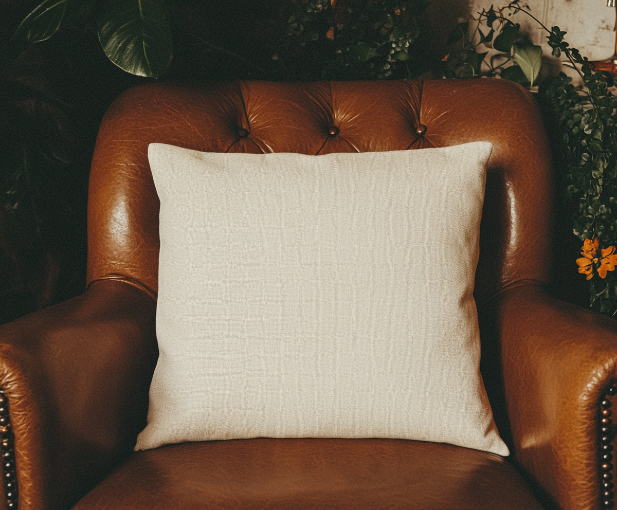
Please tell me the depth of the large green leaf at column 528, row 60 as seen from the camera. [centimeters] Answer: Around 137.4 centimeters
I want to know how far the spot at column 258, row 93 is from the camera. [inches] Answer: Around 49.0 inches
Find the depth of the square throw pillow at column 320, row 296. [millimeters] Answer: Around 986 millimeters
